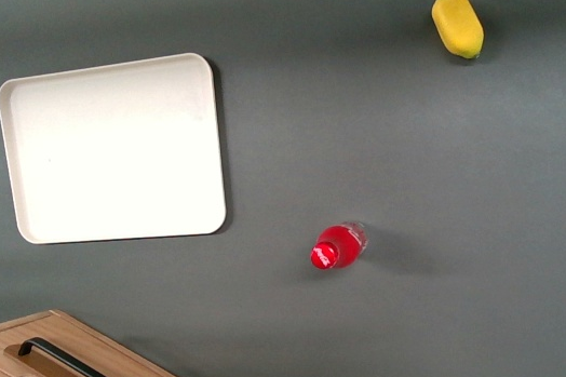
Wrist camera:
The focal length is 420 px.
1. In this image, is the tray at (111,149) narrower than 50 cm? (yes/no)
yes
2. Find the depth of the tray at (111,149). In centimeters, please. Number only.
65.6
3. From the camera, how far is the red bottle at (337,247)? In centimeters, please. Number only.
44.4
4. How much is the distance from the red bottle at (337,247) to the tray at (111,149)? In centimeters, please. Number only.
44.6
